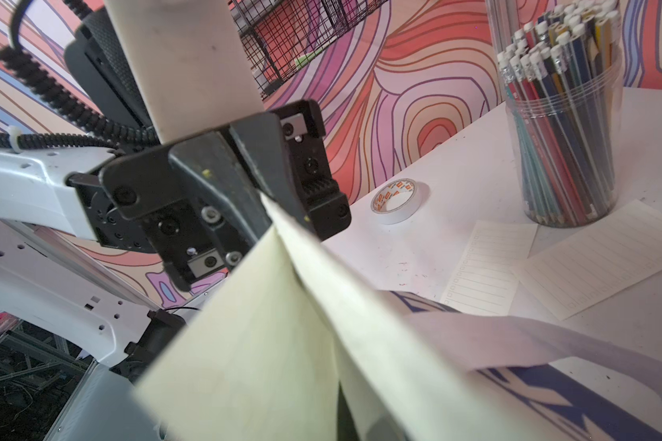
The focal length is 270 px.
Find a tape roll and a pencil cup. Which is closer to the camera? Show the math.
Tape roll: at (404, 197), depth ≈ 50.6 cm
Pencil cup: at (565, 126), depth ≈ 24.4 cm
Compare the depths: 24.4 < 50.6
Closer: pencil cup
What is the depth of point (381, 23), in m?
0.506
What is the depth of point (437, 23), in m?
0.522
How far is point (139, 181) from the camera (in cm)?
11.5
